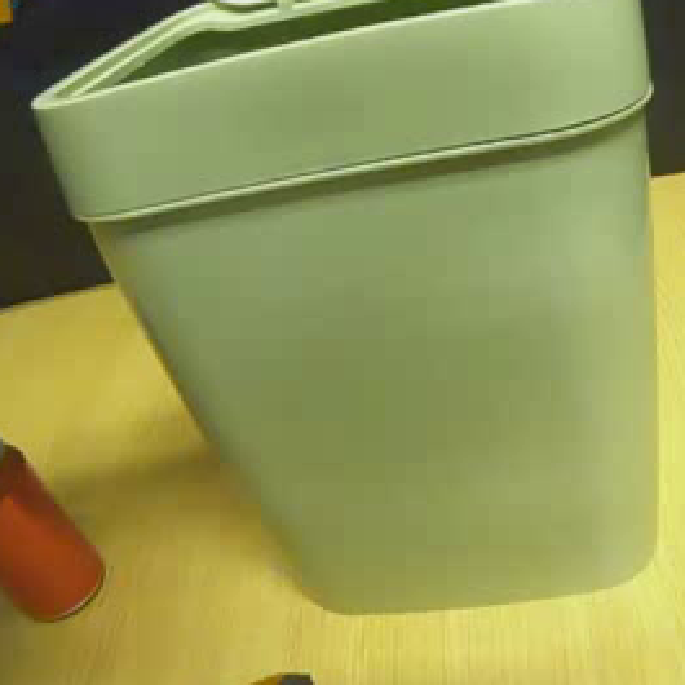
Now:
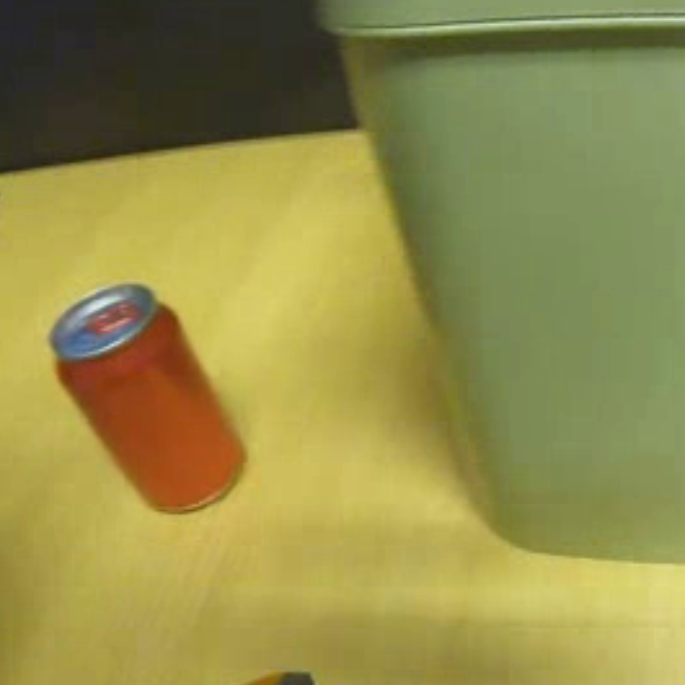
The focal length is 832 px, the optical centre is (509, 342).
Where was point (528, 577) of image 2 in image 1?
[345, 636]
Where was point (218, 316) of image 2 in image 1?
[69, 448]
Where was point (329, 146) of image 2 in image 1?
hidden
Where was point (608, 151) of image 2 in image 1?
[293, 280]
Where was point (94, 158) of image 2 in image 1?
out of view
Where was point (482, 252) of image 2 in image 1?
[226, 369]
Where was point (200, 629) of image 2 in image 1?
out of view
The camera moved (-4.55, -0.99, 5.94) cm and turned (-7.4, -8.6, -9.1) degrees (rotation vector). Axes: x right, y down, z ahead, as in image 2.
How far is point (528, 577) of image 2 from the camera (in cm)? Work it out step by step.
In image 1: (345, 636)
Lens distortion: too large to triangulate
Estimated depth ≈ 32.8 cm
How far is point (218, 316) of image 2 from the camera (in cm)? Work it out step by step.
In image 1: (69, 448)
Lens distortion: too large to triangulate
Estimated depth ≈ 51.8 cm
